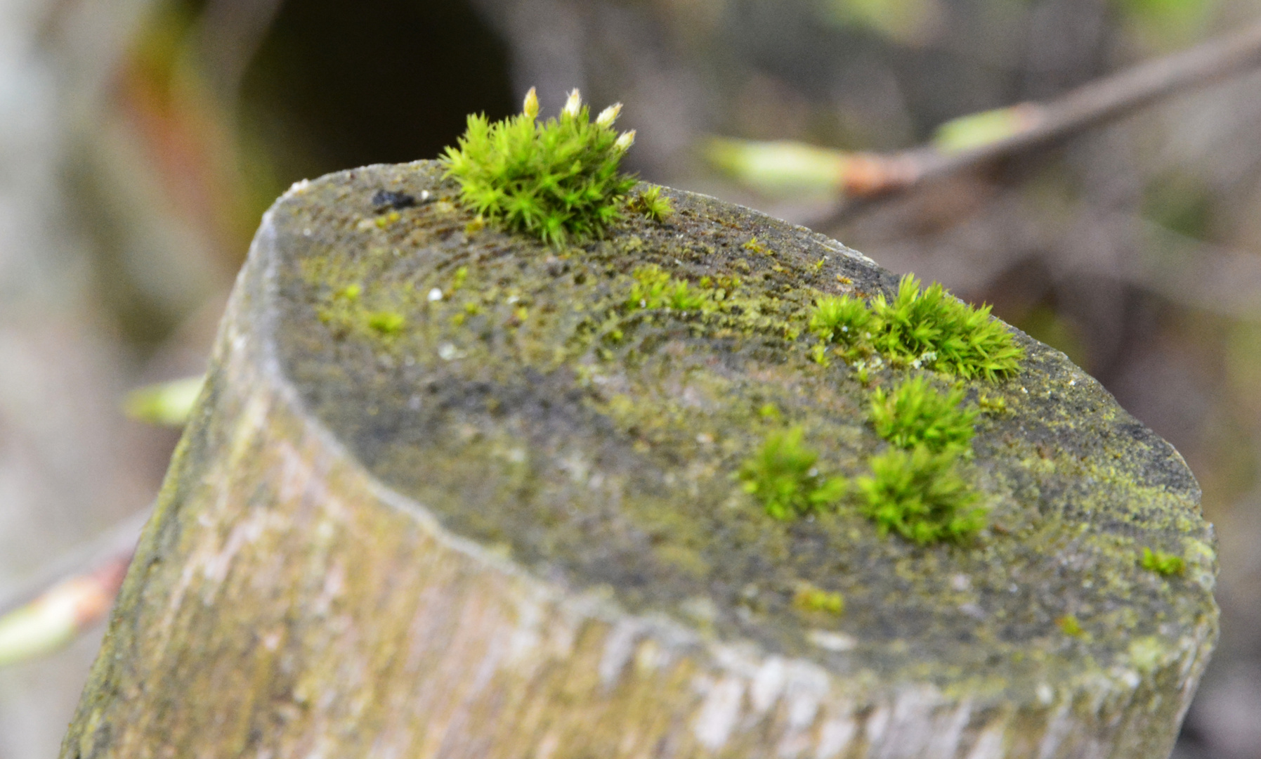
Question: Estimate depth: the green moss clump seen at (918, 332). I need it in inches.
Answer: 4.1

Question: Which is further into the scene, the spot at (670, 627) or the spot at (883, 324)?
Answer: spot at (883, 324)

Question: I'd like the distance from the camera to the spot at (324, 280). I need it in inches.
Answer: 3.4

Question: Checking: how far is the spot at (756, 483) from my camera right now in inches?
Answer: 3.3

Question: what is distance between the spot at (670, 627) and the green moss clump seen at (918, 332)
I need it in inches.
Answer: 1.7

Question: From the spot at (324, 280), how far is the spot at (883, 324) in inches?
Answer: 1.9

